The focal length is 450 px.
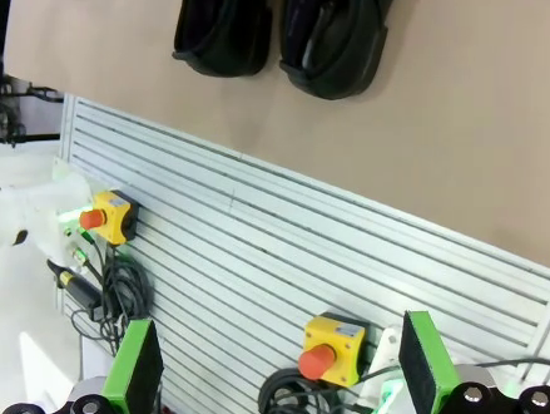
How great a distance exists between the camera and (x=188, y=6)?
1.369 ft

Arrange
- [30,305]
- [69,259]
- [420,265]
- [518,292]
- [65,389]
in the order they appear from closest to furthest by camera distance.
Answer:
[518,292]
[420,265]
[69,259]
[65,389]
[30,305]

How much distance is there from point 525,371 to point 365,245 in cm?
27.0

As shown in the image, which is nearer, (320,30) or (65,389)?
(320,30)

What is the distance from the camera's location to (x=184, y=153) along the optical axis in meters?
0.751

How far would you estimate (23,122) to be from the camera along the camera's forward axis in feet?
8.459

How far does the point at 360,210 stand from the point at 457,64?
26.3 centimetres

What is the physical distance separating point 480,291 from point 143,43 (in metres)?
0.542

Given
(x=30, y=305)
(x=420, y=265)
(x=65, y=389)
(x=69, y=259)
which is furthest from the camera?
(x=30, y=305)

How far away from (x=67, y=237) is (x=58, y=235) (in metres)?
0.021

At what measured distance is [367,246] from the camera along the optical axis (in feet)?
1.936

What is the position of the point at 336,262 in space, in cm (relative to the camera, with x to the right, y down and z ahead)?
(8.4, 7.7, 62.0)

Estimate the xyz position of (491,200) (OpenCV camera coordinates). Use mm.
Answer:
(189, -5, 367)

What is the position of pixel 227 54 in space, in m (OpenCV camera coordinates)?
(-0.045, -0.145, 0.418)

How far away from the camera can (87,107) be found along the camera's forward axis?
0.902 metres

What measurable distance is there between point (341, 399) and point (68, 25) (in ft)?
2.445

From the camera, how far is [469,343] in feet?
1.722

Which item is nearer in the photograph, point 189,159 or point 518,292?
point 518,292

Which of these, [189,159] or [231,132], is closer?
[231,132]

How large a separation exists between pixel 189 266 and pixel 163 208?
0.375ft

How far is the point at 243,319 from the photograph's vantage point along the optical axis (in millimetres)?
740

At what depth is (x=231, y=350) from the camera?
77.1 centimetres

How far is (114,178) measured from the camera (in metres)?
0.875
